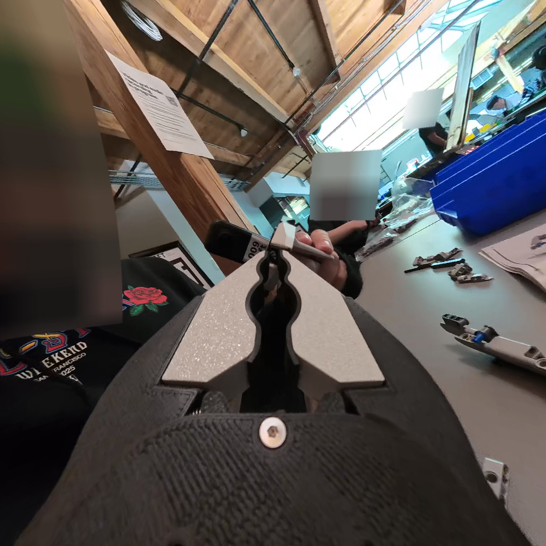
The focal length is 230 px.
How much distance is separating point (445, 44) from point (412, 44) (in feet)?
2.032

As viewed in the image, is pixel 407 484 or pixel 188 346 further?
pixel 188 346

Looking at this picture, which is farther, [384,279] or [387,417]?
[384,279]

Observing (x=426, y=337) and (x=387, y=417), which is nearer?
(x=387, y=417)

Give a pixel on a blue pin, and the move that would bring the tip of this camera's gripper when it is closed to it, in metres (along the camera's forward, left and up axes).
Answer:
(479, 338), offset (0.026, -0.161, -0.065)

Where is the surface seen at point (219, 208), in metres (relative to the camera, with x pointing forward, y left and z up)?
(0.921, 0.214, 0.259)

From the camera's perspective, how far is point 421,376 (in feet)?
0.213

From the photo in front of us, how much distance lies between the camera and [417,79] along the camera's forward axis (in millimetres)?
4875

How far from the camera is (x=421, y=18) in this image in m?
3.882

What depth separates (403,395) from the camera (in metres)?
0.060

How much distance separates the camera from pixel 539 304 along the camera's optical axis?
0.208m

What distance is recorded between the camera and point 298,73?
3.749 metres

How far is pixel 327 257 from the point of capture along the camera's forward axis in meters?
0.205

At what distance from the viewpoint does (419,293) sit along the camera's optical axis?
358 millimetres

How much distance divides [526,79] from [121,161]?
6.504 m

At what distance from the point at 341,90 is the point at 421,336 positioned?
5785 millimetres

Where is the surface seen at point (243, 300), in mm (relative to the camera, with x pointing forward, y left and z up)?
(92, 12, -11)

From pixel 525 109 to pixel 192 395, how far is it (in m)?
4.276
